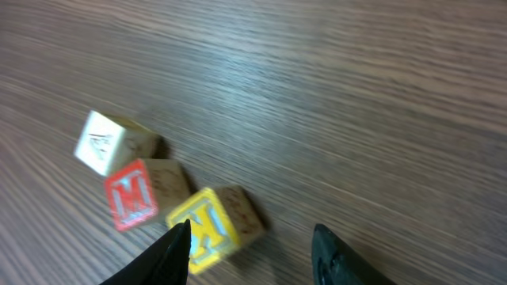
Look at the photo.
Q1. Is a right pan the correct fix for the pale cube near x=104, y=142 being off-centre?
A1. no

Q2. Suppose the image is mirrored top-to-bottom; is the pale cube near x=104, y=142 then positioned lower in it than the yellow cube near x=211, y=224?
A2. yes

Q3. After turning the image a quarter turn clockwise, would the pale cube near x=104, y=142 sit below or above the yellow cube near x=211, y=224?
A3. above

